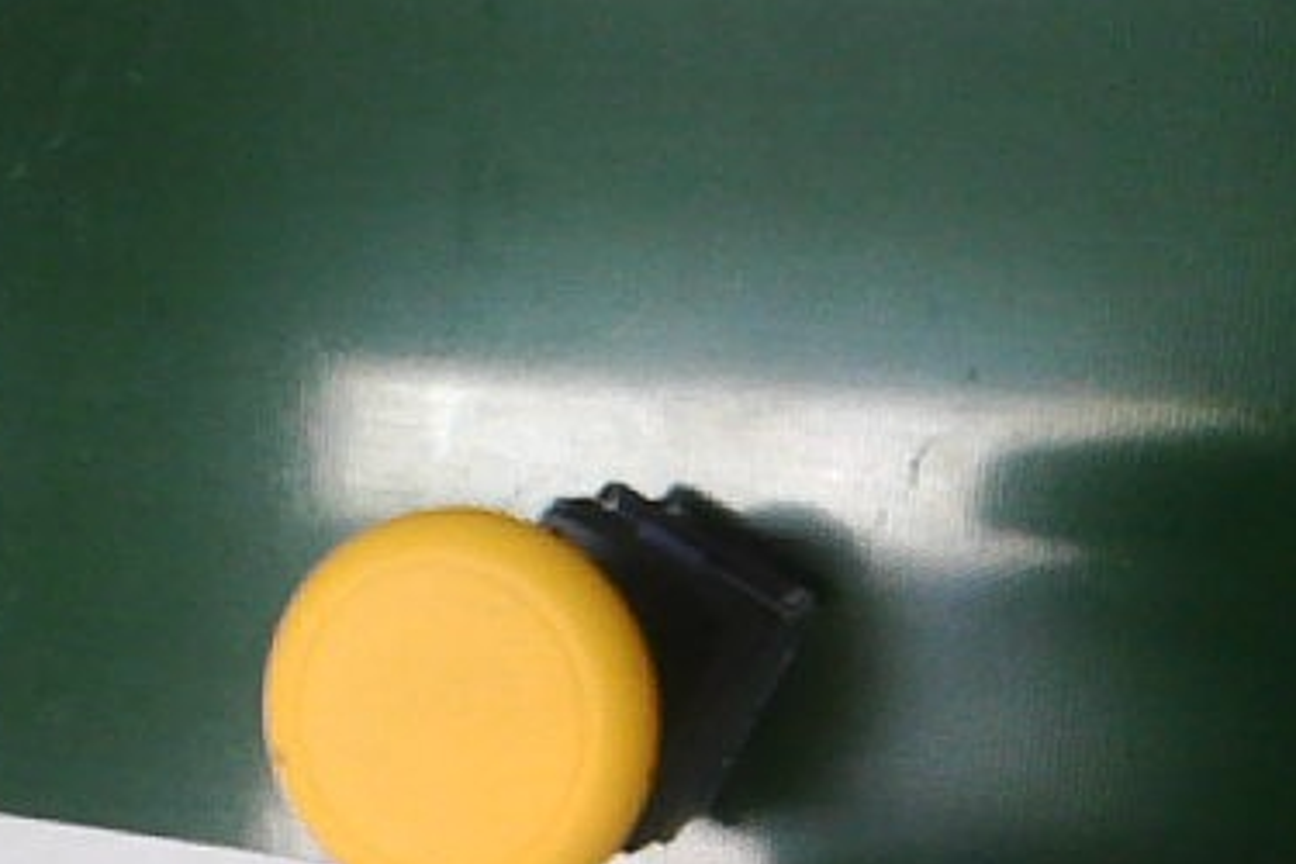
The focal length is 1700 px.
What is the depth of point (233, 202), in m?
0.24
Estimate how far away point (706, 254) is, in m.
0.22
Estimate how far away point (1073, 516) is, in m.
0.21
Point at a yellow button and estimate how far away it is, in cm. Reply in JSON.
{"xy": [464, 692], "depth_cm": 14.7}
